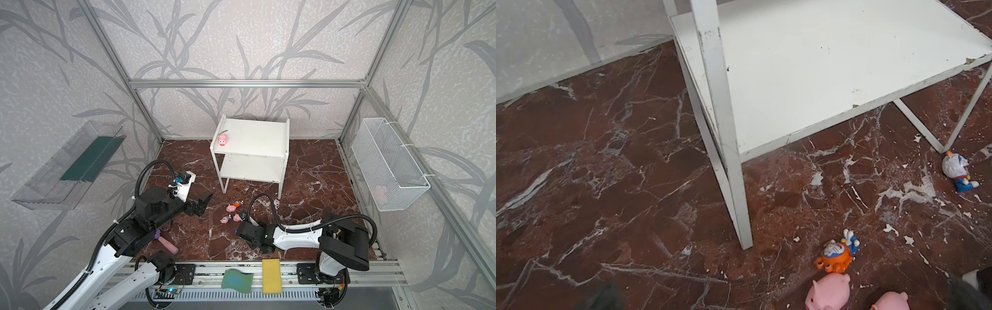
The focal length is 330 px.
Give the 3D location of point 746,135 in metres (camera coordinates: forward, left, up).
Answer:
(0.269, -0.004, 0.016)

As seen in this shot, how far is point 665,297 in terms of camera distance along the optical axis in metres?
0.38

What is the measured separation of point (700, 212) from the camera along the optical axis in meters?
0.42

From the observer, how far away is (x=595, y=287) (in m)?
0.39

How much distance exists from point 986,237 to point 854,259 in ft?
0.51

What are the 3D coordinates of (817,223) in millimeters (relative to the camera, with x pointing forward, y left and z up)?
(397, -90, -73)

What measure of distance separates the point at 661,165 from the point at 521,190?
175mm

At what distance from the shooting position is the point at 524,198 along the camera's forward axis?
461 millimetres

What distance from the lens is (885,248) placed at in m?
0.37

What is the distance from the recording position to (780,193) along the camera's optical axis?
422mm

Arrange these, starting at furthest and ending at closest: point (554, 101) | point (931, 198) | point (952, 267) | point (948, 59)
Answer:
point (554, 101)
point (931, 198)
point (952, 267)
point (948, 59)

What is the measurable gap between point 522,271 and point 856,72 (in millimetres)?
406

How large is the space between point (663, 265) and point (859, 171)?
25.6cm

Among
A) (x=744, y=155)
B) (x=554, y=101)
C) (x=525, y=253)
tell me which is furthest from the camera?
(x=554, y=101)

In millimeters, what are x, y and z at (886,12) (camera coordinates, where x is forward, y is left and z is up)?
(341, -161, 149)

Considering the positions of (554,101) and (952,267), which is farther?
(554,101)

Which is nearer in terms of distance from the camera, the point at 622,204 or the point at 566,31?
the point at 622,204

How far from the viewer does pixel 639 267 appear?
0.40m

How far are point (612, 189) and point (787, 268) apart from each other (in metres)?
0.24

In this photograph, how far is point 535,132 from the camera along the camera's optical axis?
521 mm

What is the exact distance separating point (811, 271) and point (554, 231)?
0.986 ft

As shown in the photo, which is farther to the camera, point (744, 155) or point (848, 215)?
point (848, 215)

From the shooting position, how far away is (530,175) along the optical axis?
1.573 ft
